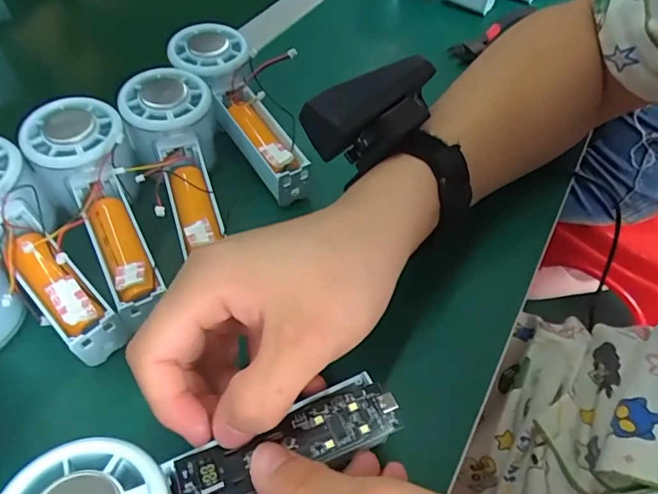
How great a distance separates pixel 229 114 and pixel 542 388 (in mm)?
319

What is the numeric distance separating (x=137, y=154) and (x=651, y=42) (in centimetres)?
31.0

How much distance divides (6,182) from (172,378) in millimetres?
159

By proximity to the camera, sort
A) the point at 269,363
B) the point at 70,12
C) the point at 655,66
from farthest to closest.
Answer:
the point at 70,12 → the point at 655,66 → the point at 269,363

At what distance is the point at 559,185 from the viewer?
0.347 metres

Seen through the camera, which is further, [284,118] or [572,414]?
[572,414]

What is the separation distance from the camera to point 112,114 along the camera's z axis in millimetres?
303

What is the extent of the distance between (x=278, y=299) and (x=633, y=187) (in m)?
0.640

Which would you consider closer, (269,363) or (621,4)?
(269,363)

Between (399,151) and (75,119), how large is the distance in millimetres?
199

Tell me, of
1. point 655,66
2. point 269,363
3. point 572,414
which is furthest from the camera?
point 572,414

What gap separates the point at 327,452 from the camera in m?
0.203

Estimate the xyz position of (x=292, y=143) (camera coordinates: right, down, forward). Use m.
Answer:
(-0.024, -0.069, 0.332)

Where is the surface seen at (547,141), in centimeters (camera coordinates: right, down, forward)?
(14.4, -6.9, 32.8)

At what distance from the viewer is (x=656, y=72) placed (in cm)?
28.9

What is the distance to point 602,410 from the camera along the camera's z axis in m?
0.378

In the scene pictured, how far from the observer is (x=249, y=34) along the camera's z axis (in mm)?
518

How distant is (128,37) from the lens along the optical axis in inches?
38.75

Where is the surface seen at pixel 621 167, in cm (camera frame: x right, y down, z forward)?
(38.8, -10.6, 66.3)

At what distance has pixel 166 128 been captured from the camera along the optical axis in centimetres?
30.4

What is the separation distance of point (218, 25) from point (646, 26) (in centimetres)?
27.1

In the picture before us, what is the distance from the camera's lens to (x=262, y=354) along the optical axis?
0.187 m

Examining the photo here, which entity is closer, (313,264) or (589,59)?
(313,264)
